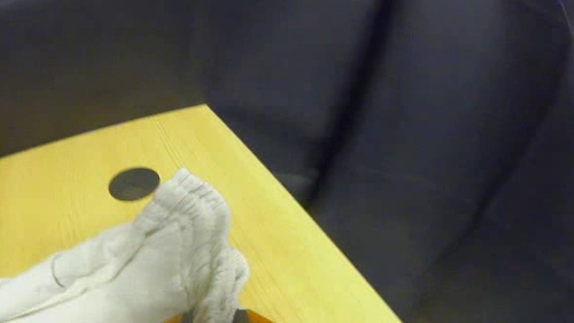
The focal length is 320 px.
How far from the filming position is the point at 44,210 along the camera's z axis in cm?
24.1

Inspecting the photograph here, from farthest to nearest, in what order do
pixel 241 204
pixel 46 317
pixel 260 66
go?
pixel 260 66
pixel 241 204
pixel 46 317

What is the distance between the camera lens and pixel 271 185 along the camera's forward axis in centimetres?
33.9

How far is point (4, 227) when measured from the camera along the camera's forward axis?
207mm

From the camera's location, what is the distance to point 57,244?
0.683 ft

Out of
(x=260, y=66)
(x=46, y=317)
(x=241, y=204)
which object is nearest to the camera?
(x=46, y=317)

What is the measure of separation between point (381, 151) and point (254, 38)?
0.931 feet

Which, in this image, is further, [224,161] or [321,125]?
[321,125]

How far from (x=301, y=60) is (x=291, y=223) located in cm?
26.9

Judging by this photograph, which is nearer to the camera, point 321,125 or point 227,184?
point 227,184

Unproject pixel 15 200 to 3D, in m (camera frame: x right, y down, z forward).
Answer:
(-0.296, 0.045, 0.242)

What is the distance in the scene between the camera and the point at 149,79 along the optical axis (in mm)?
352

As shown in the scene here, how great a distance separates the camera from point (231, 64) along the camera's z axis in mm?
396

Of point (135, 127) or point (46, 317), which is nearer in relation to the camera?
point (46, 317)

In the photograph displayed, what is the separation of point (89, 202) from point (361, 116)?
1.359 ft

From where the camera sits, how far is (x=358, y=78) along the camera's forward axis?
46.6 centimetres

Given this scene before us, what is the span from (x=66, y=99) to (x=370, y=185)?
0.49m

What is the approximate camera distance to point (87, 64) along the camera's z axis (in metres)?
0.28

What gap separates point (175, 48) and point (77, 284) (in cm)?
30.7

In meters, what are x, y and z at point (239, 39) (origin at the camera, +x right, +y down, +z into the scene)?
(-0.052, -0.177, 0.366)

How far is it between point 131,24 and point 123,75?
7.7 cm

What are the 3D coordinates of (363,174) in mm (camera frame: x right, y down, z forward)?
(134, 23, 533)

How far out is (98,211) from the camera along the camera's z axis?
0.26m
